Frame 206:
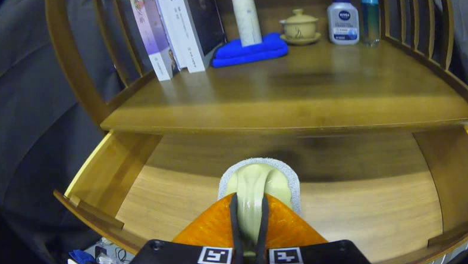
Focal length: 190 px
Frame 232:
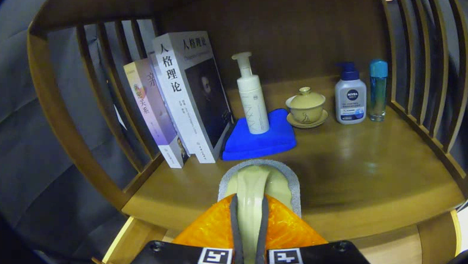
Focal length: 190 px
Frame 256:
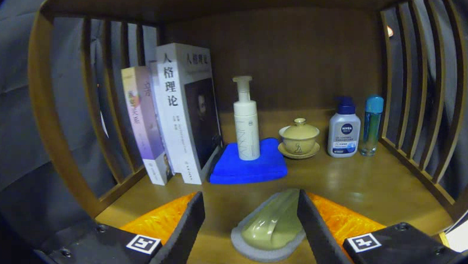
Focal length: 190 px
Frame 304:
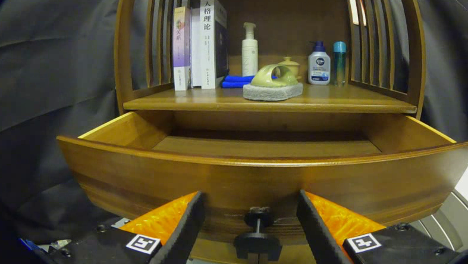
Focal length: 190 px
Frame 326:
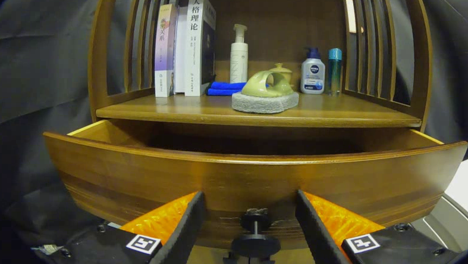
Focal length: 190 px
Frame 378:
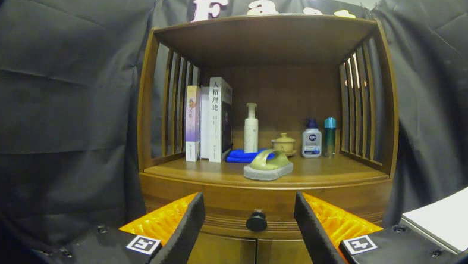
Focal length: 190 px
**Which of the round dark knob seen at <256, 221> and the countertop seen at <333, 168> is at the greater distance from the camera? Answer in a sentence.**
That's the countertop.

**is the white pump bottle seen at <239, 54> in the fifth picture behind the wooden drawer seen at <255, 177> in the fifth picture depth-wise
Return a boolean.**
true

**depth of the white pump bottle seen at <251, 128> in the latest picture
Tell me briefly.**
About 22.8in from the camera.

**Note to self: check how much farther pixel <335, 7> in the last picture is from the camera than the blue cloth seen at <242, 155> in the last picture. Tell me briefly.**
24.0in.

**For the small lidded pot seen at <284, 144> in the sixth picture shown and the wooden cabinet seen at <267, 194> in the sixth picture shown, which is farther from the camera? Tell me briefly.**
The small lidded pot.

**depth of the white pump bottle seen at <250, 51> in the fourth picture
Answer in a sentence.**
Its depth is about 17.9in.

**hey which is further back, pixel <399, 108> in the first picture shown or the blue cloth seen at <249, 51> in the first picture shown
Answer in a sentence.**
That would be the blue cloth seen at <249, 51> in the first picture shown.

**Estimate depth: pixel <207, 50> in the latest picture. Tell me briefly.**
20.6in.

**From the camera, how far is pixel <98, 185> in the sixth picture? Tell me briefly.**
28.4in, roughly.

